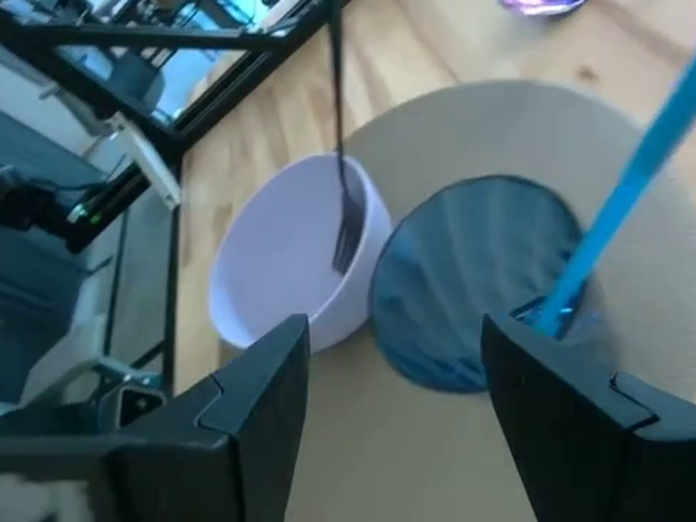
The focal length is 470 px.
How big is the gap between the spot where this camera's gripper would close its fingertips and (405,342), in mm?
84

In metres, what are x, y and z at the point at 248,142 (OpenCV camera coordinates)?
(-0.126, -0.150, 0.603)

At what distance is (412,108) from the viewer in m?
0.425

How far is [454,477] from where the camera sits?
25.7 centimetres

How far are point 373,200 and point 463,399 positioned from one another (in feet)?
0.429

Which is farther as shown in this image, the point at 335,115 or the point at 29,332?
the point at 29,332

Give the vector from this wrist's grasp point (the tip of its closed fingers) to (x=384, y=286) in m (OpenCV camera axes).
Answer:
(0.002, -0.007, 0.094)

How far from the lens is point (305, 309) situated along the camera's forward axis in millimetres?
378

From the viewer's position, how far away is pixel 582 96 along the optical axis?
0.315 metres

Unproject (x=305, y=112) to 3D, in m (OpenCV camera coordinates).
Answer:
(-0.049, -0.172, 0.546)

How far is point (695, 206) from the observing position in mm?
241

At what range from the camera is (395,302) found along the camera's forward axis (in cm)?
20.0

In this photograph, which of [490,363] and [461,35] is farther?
[461,35]

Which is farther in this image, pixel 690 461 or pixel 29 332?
pixel 29 332

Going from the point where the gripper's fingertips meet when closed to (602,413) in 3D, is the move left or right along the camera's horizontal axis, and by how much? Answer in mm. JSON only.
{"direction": "right", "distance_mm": 22}

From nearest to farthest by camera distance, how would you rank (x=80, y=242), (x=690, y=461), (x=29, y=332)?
(x=690, y=461)
(x=80, y=242)
(x=29, y=332)

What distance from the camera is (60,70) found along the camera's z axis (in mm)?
591

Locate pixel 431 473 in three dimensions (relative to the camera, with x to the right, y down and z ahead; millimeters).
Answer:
(48, 121, 267)

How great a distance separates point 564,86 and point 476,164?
0.081 metres

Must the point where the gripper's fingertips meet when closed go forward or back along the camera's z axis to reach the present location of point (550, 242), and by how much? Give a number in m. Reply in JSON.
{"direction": "forward", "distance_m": 0.063}

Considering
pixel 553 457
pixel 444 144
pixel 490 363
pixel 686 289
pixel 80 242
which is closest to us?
pixel 553 457

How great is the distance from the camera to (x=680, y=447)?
0.052 m

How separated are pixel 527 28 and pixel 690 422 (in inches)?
15.57

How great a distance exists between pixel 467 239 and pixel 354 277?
0.302ft

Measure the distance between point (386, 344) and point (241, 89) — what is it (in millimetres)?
574

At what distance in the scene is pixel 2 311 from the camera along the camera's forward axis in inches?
100.49

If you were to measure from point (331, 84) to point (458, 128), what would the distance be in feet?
0.698
